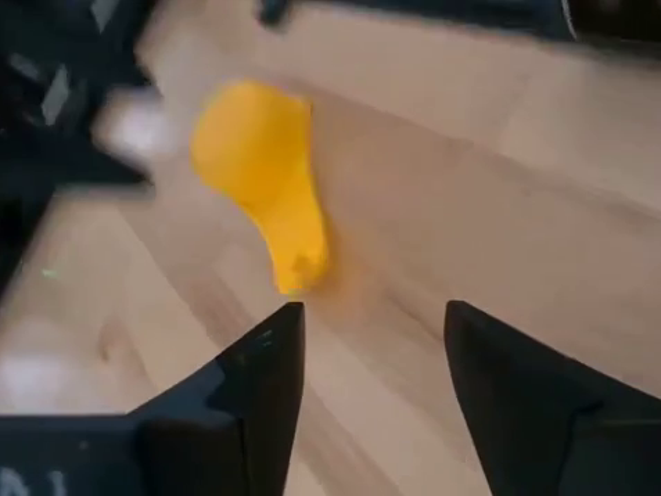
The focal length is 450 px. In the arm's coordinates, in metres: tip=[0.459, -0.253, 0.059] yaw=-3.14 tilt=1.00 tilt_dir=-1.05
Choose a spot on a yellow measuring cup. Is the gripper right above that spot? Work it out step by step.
Yellow measuring cup: at (251, 155)
Spot straight below the gripper: (465, 365)
Gap right in the image ≈ -0.080 m
Gap up in the image ≈ 0.105 m
Image right, in the arm's axes = (cos(yaw), sin(yaw)) = (cos(-3.14), sin(-3.14)) = (-1.000, -0.002)
Image up, in the arm's axes = (-sin(yaw), cos(yaw)) = (0.002, -1.000)
Move = gap right × image right + gap up × image up = -0.080 × (-1.000, -0.002) + 0.105 × (0.002, -1.000) = (0.080, -0.105) m
Target = tip + move = (0.459, -0.253) + (0.080, -0.105) = (0.539, -0.358) m
Length of the move = √(0.080² + (-0.105)²) = 0.132 m
Lined up (within 0.02 m)? 0.132 ≥ 0.02, so no
